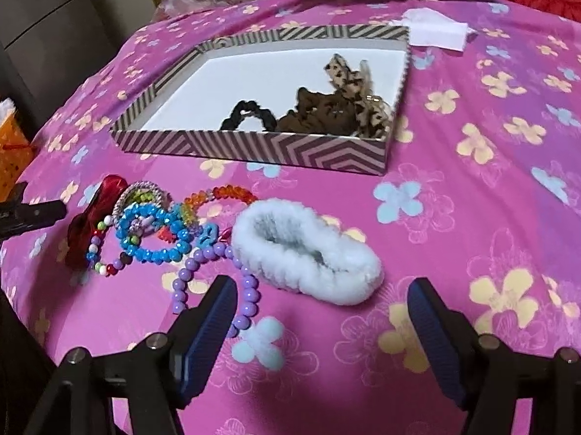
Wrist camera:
With y measured upward from the image's bottom edge, is the y of the white fluffy scrunchie seen at 306,254 greater than the y of the black scrunchie seen at 245,115?
[A] yes
[B] no

B

Which of the white fluffy scrunchie seen at 306,254 or the black scrunchie seen at 245,115 survives longer if the picture is cropped upward from its bottom?
[A] the black scrunchie
[B] the white fluffy scrunchie

A

In a list sorted by increasing x-coordinate, would an object exactly at the image centre come after or before the white paper seen at 436,31?
[A] before
[B] after

A

